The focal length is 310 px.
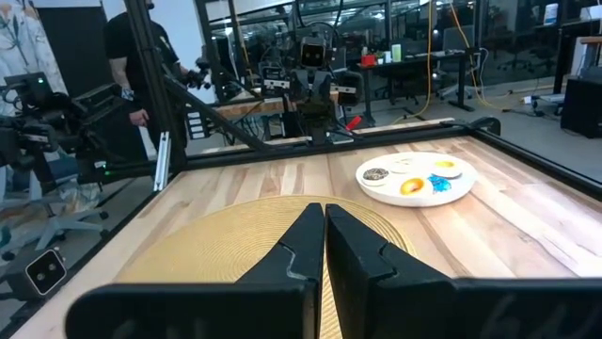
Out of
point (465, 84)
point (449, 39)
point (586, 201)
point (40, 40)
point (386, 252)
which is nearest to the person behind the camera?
point (386, 252)

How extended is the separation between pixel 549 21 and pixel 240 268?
5.988m

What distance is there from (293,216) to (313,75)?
0.267 meters

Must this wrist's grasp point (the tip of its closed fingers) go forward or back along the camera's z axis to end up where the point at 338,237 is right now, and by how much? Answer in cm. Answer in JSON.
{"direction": "back", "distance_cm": 2.6}

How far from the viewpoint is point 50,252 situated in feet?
1.272

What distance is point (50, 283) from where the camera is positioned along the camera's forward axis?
0.377m

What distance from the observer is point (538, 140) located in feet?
9.715

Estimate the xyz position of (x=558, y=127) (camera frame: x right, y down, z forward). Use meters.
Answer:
(2.780, -0.430, 3.249)

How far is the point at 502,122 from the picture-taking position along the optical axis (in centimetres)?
367.5

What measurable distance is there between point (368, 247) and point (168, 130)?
0.758 meters

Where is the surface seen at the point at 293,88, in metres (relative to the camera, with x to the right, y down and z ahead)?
(-0.009, -0.144, 0.560)

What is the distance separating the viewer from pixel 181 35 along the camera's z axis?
286.7 cm

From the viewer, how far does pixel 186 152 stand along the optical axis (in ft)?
2.773

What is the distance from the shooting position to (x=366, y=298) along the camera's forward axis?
6.2 cm

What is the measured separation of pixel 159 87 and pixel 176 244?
0.415 meters

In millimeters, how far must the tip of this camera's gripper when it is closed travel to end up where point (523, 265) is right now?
323

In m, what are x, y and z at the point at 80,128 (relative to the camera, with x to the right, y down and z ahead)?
(-0.539, -0.097, 0.748)

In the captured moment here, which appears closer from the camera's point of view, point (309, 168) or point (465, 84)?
point (309, 168)

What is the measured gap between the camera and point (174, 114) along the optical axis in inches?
29.09

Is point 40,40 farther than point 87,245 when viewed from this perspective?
Yes

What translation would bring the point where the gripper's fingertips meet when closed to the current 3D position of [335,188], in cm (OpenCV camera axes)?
(5.6, 2.0, 45.5)

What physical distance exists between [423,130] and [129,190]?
311.7 cm

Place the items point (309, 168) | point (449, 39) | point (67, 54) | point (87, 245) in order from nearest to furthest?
1. point (309, 168)
2. point (87, 245)
3. point (67, 54)
4. point (449, 39)

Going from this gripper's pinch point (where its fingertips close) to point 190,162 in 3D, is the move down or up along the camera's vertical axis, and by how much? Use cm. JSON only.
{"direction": "up", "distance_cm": 3.2}

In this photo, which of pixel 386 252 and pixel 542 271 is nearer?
pixel 386 252

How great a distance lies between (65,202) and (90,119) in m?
2.377

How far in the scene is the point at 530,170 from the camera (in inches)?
20.61
